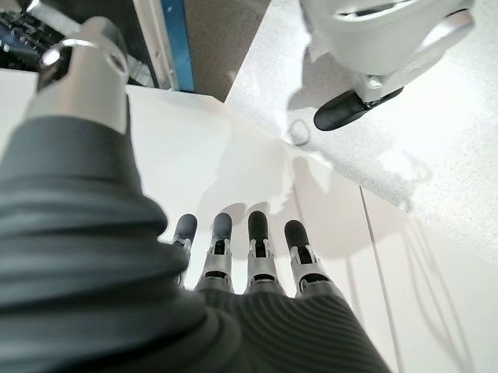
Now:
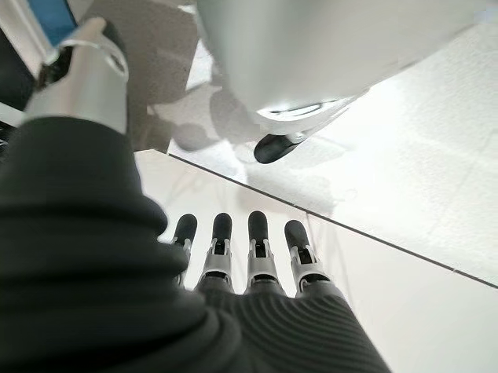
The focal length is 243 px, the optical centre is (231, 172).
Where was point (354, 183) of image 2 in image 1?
[423, 166]
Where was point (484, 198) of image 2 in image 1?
out of view
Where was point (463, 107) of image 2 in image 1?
out of view
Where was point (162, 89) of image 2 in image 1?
[231, 37]
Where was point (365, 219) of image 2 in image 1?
[426, 208]
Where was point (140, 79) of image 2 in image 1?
[210, 25]
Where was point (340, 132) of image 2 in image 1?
[420, 105]
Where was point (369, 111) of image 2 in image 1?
[463, 84]
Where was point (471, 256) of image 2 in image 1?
out of view
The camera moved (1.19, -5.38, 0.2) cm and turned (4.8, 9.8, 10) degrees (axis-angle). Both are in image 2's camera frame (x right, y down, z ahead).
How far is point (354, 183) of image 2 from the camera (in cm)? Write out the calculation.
In image 1: (423, 166)
Lens distortion: too large to triangulate
Estimated depth ~ 59.2 cm
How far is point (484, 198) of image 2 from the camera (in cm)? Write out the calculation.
In image 1: out of view, so can't triangulate
Estimated depth ~ 56.4 cm
